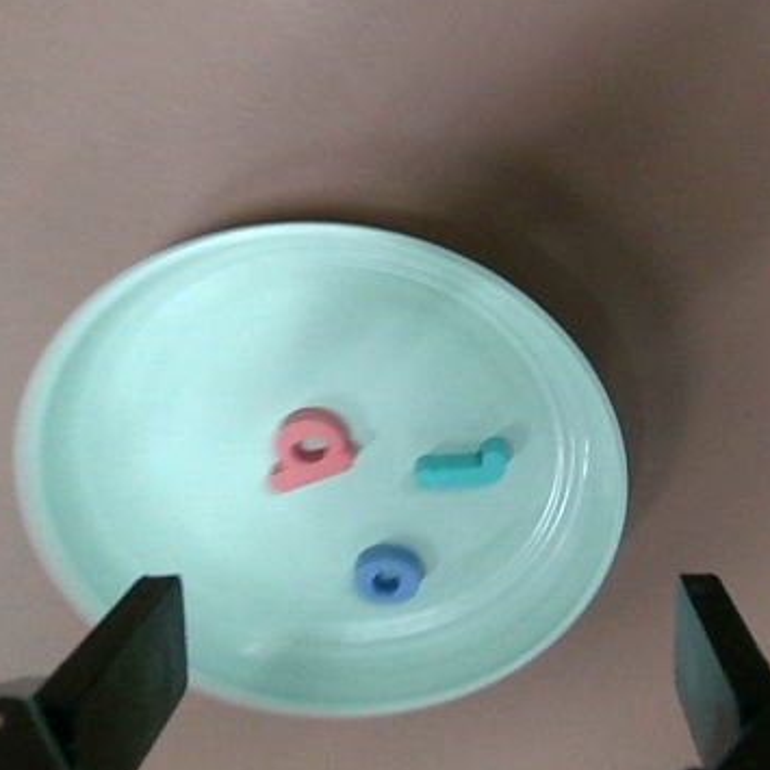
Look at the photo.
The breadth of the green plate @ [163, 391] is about 19.5 cm.
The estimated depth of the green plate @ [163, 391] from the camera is 27.8 cm.
